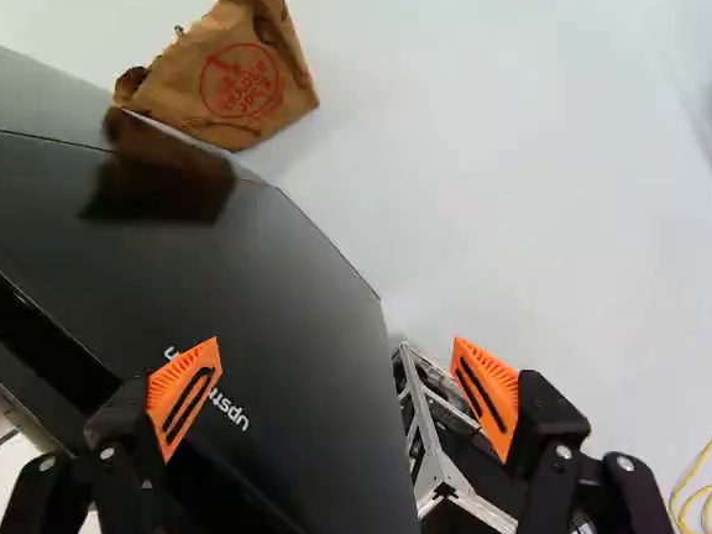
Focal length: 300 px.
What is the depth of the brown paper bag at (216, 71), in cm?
71.1
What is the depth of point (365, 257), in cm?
91.2
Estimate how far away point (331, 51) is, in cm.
80.3
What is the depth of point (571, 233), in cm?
85.3
